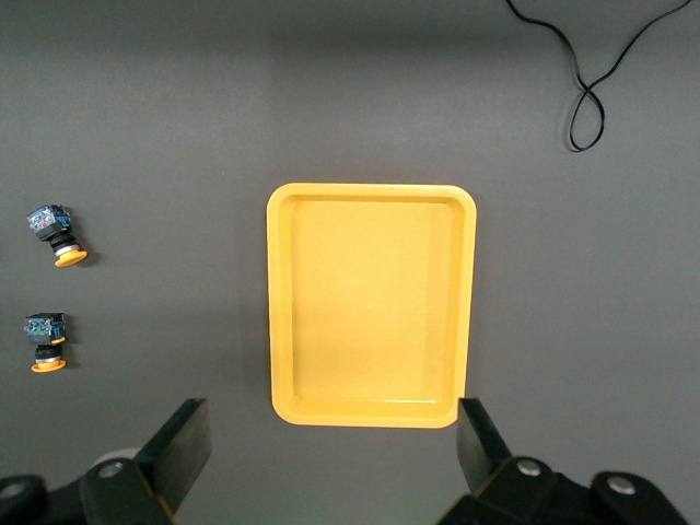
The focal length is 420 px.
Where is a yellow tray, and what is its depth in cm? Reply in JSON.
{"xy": [372, 193], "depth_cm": 53.1}
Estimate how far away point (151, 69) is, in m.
0.537
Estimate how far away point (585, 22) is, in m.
0.506
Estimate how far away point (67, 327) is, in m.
0.609
